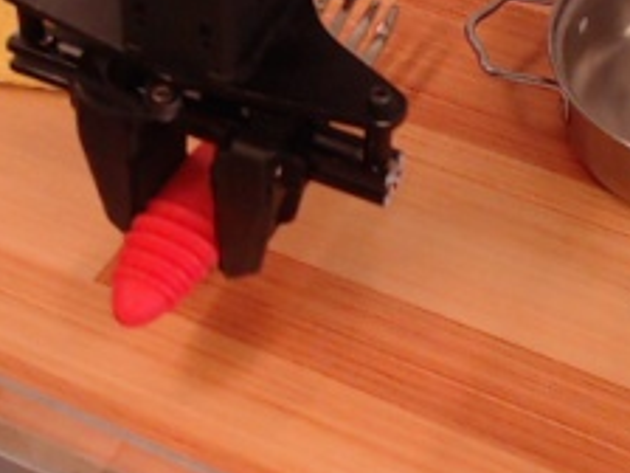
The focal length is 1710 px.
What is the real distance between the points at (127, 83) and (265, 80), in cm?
4.1
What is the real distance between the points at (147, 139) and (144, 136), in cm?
0.1
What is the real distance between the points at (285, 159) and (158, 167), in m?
0.057
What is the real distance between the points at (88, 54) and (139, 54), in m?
0.022
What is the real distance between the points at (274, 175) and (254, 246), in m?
0.029
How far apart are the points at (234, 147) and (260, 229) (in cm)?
2.4
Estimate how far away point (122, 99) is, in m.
0.401
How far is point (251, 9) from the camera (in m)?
0.377
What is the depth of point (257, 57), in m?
0.388
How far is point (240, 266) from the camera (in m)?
0.423
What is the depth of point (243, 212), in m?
0.405
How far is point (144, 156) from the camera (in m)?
0.425
